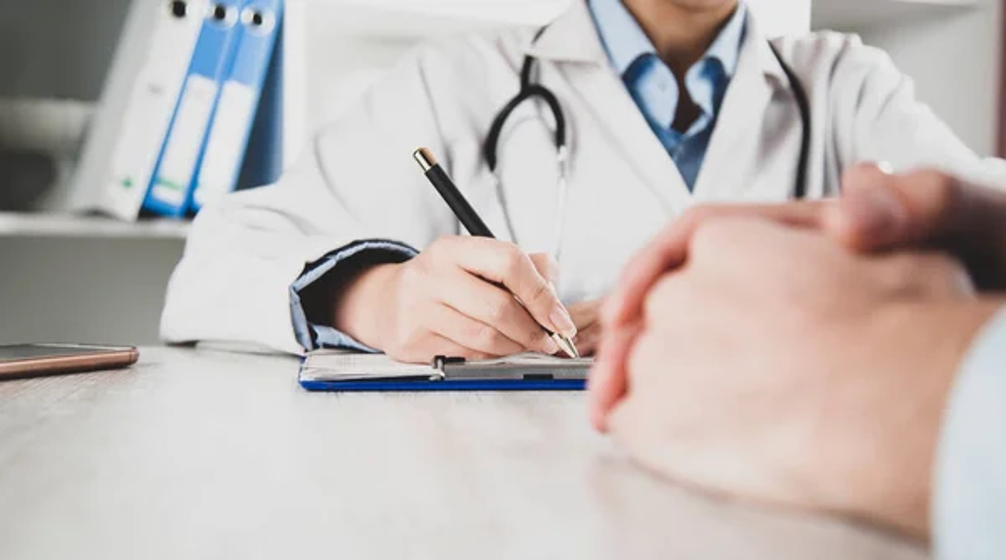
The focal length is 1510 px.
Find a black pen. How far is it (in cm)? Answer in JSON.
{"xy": [471, 222], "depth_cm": 85.5}
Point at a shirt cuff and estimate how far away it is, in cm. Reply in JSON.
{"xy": [331, 265], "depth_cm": 86.3}
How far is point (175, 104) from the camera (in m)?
1.21
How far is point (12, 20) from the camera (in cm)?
135.4
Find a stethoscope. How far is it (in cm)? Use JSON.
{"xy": [564, 148], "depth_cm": 108.3}
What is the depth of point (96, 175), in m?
1.23
